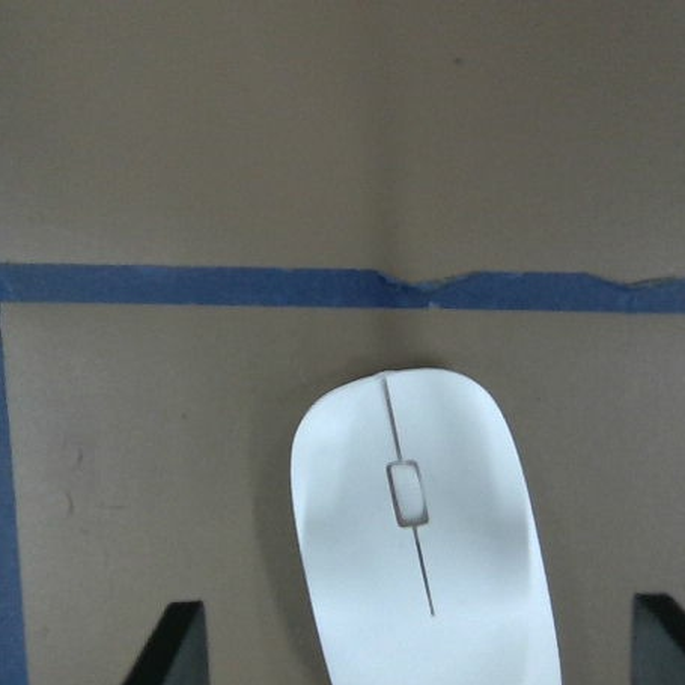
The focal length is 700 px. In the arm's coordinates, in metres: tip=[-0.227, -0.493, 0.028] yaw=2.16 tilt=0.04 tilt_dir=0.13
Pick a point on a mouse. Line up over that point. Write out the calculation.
Mouse: at (417, 541)
Going straight down, the gripper lands at: (414, 600)
Error right in the picture ≈ 0.001 m
Error up in the picture ≈ 0.015 m
Picture right, in the arm's axes = (cos(yaw), sin(yaw)) = (cos(2.16), sin(2.16)) = (-0.556, 0.831)
Picture up, in the arm's axes = (-sin(yaw), cos(yaw)) = (-0.831, -0.556)
Move = error right × picture right + error up × picture up = 0.001 × (-0.556, 0.831) + 0.015 × (-0.831, -0.556) = (-0.013, -0.008) m
Goal = tip + move = (-0.227, -0.493) + (-0.013, -0.008) = (-0.240, -0.501) m
Distance to move = √((-0.013)² + (-0.008)²) = 0.015 m
Lined up before moving (within 0.02 m)? 0.015 < 0.02, so yes
